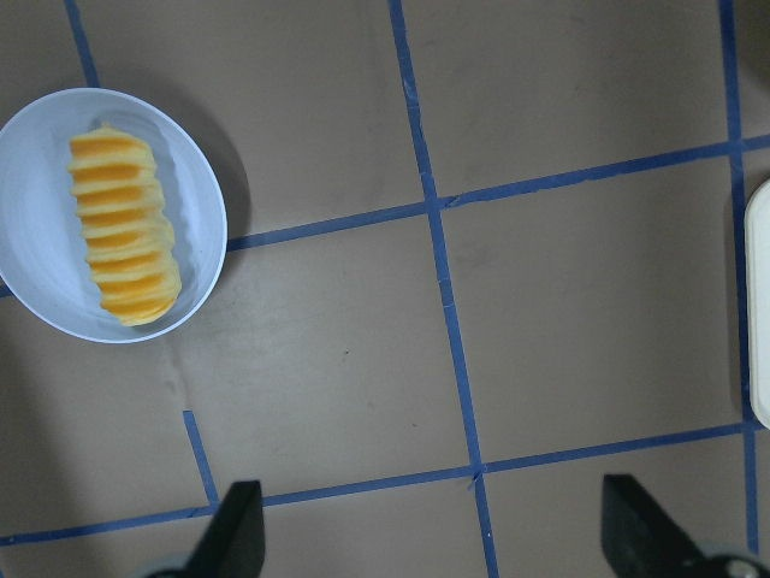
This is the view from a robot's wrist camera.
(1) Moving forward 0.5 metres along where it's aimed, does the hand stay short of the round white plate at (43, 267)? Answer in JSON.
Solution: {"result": false}
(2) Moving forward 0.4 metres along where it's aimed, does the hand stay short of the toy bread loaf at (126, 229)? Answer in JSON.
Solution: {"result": false}
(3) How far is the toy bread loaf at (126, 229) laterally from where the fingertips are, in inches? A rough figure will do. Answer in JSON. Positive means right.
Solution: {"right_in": -8}
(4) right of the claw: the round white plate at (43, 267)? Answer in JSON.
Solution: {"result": false}
